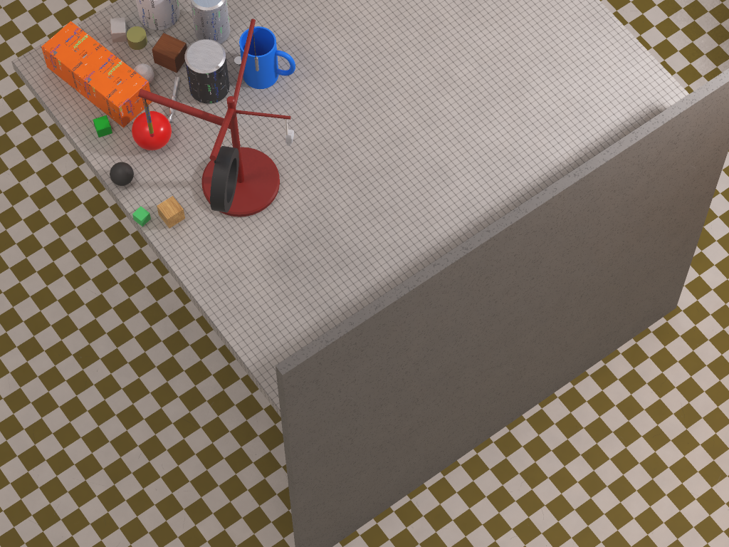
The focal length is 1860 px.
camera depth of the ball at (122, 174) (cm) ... 332
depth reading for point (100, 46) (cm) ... 341
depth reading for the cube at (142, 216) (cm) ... 330
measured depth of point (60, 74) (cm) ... 345
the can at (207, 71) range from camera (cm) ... 334
